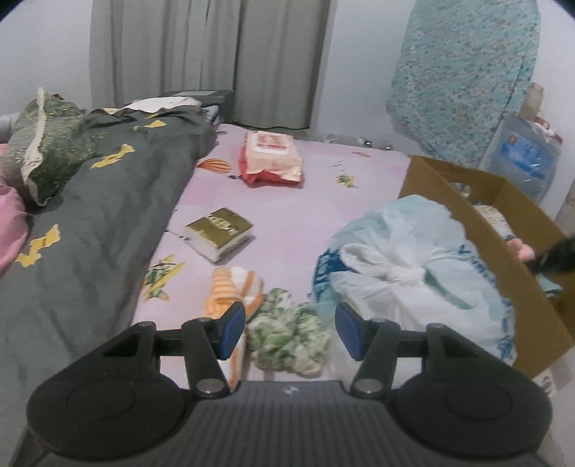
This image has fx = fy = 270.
Question: Could you tell me whether the wipes pack at pixel (271, 156) would fit into a gap 22 cm wide?
A) No
B) Yes
Answer: B

Question: Between the bedsheet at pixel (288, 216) and the tissue pack at pixel (218, 232), which is further from where the shot was taken?
A) the bedsheet
B) the tissue pack
Answer: A

Question: Give me the depth of the quilt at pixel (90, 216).
A) 5.8 cm
B) 26.0 cm
C) 9.6 cm
D) 15.8 cm
Answer: B

Question: I want the one farther from the camera, the wipes pack at pixel (271, 156) or the curtain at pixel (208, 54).
A) the curtain
B) the wipes pack
Answer: A

